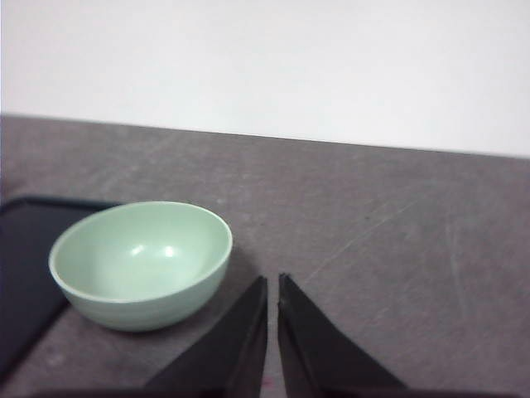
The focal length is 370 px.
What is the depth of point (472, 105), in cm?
67.6
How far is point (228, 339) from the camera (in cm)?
8.4
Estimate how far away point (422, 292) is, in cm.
34.9
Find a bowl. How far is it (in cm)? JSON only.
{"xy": [137, 265], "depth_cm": 36.5}
